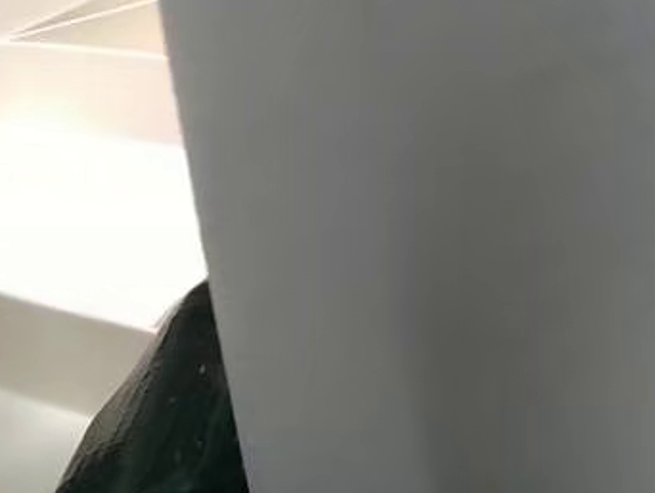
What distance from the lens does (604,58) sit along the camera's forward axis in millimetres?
47

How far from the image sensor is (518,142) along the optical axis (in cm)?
5.0

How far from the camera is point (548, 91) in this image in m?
0.048

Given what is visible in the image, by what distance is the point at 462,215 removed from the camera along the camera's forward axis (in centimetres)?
5.3

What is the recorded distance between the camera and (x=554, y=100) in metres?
0.048

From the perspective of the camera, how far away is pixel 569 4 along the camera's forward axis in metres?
0.045

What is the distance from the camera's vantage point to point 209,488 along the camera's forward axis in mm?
58

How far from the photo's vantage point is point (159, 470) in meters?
0.059
